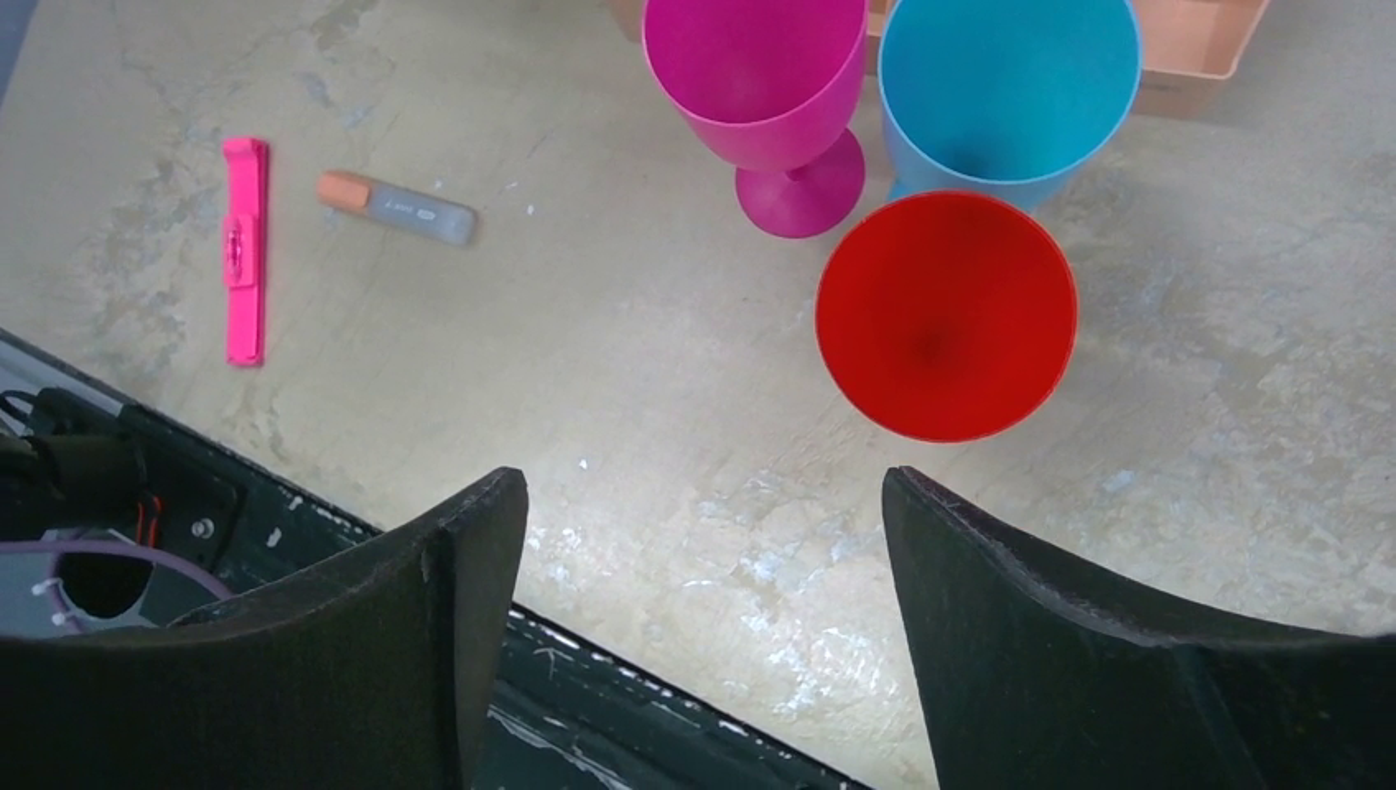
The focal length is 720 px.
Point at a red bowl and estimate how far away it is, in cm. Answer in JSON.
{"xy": [947, 287], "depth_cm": 27.5}
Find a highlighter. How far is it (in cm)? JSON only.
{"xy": [351, 193], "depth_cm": 46.7}
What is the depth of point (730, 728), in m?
0.407
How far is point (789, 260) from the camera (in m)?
0.414
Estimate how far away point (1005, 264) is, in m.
0.252
